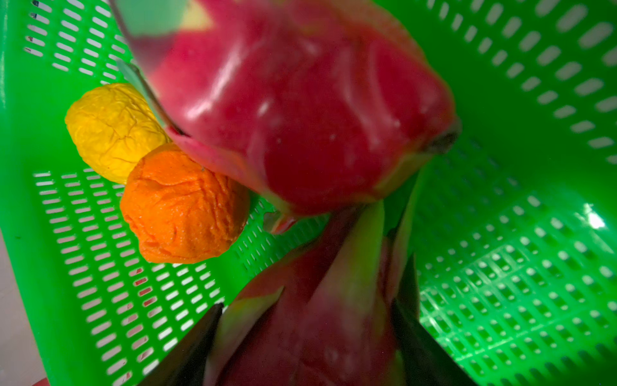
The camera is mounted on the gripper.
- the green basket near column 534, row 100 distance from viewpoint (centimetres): 8.4
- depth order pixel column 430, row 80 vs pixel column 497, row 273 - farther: pixel column 497, row 273
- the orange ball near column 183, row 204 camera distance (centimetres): 11.3
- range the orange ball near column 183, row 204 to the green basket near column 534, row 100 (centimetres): 16.1
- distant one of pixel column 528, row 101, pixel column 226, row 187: pixel column 226, row 187
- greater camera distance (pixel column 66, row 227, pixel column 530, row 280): pixel column 66, row 227
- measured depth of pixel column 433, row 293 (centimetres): 11.8
